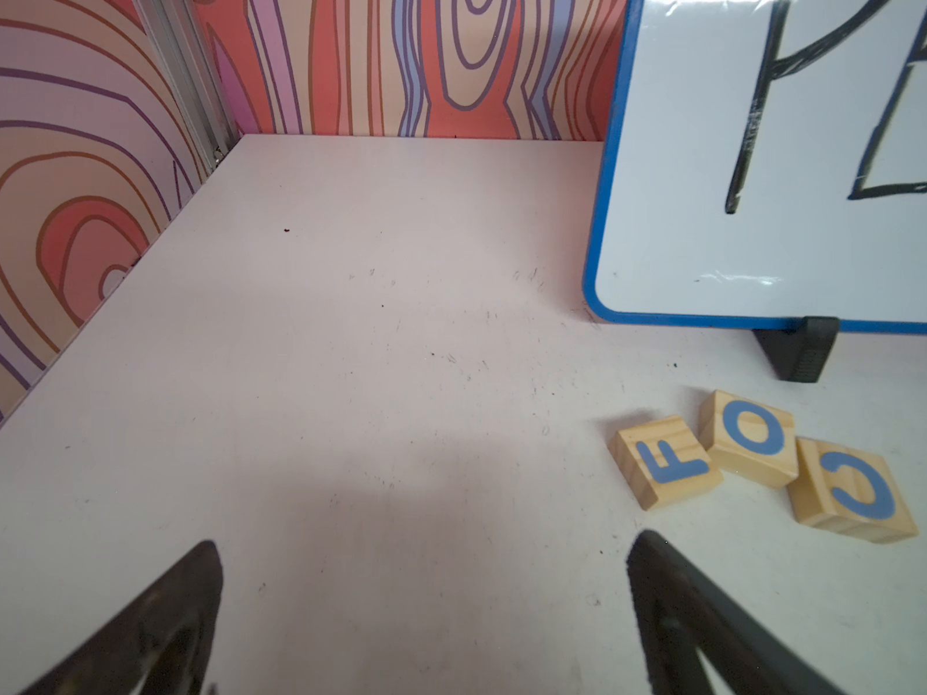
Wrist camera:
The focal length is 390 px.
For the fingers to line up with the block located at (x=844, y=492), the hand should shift 16.8 cm to the right.
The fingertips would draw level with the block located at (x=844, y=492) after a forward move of 4.7 cm.
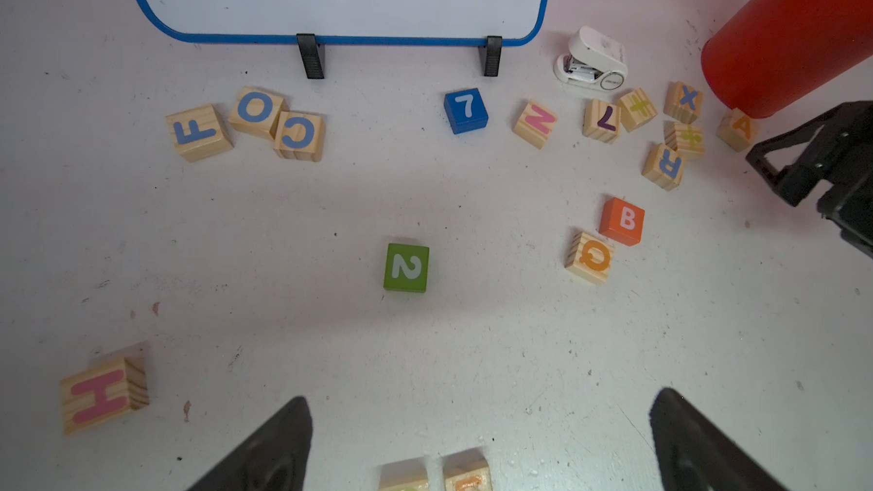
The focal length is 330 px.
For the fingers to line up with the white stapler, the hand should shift 11.8 cm to the right.
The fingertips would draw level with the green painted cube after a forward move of 13.5 cm.
